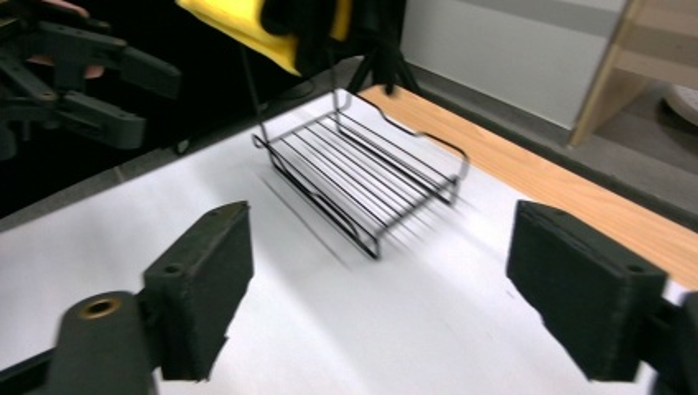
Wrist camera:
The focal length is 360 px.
depth reading for the spot at pixel (25, 203) = 124 centimetres
the spot at pixel (514, 150) depth (from camera) = 47 centimetres
camera-to-rack at pixel (362, 176) distance = 43 centimetres
